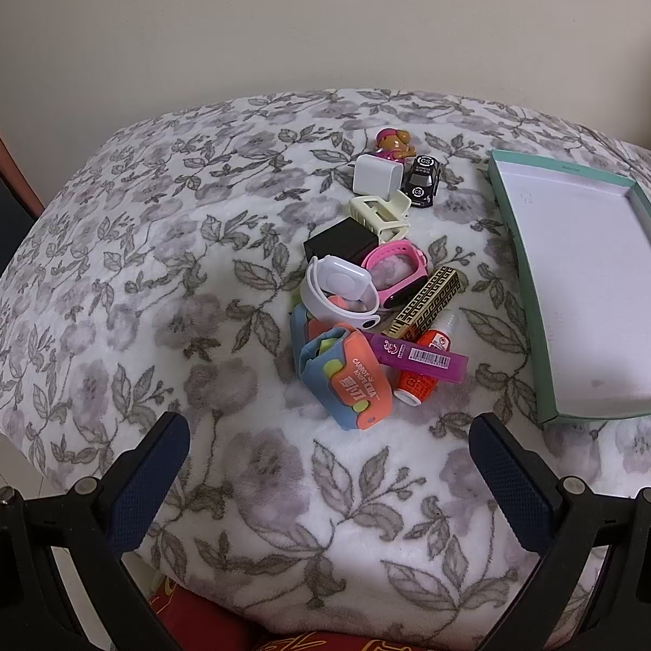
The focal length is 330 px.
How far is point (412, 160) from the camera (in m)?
0.348
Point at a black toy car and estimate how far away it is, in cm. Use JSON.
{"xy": [423, 177], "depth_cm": 30.1}
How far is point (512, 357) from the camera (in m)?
0.226
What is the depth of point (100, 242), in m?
0.379
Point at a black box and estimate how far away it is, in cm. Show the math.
Location: (348, 240)
Edge pixels: (312, 237), (378, 243)
Size in pixels = sqrt((378 - 312)^2 + (243 - 237)^2) = 66 px
True size: about 5.5 cm
Depth = focal length * true size / size in pixels = 330 * 5.5 / 66 = 27.5 cm
